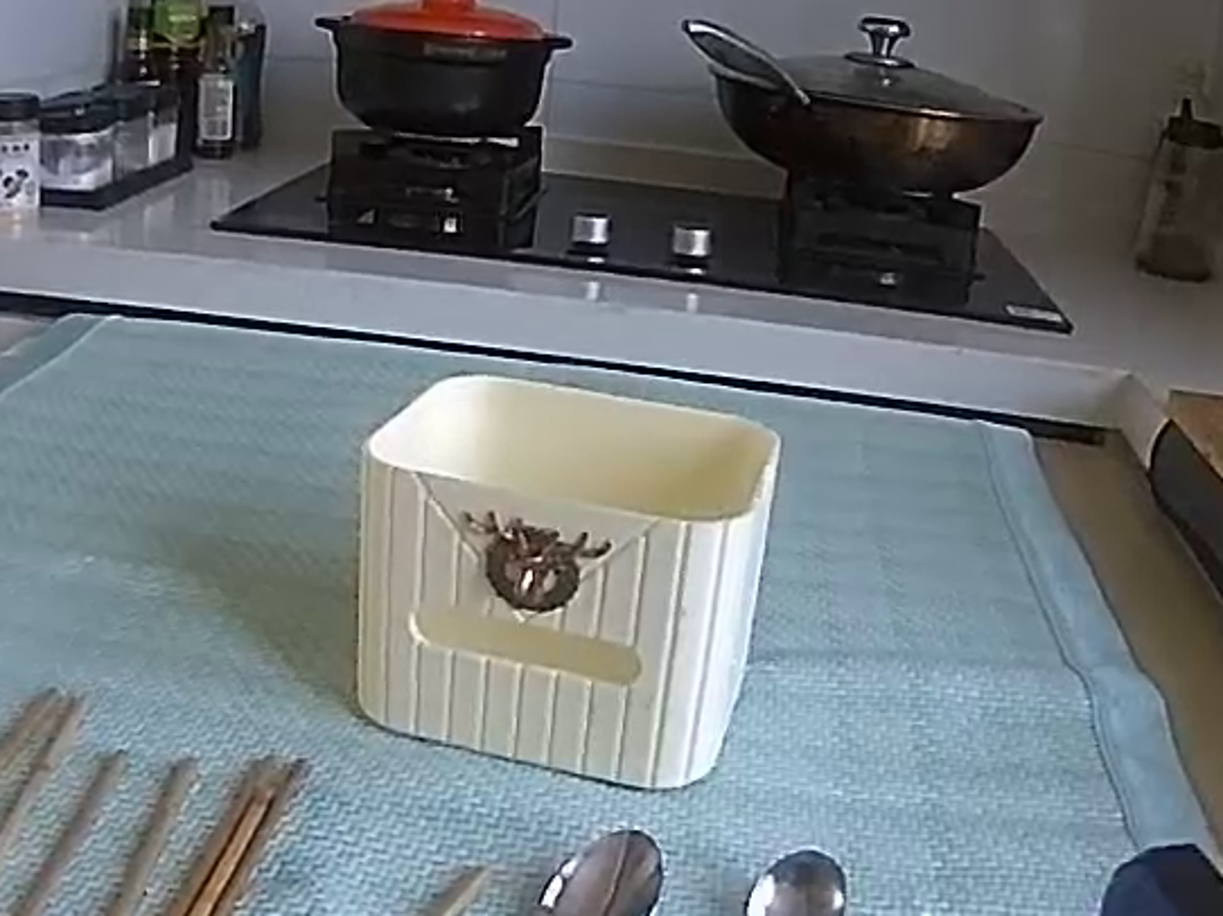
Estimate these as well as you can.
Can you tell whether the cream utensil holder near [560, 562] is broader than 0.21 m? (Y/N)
N

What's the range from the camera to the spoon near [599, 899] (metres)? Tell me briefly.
The depth is 0.468 m.

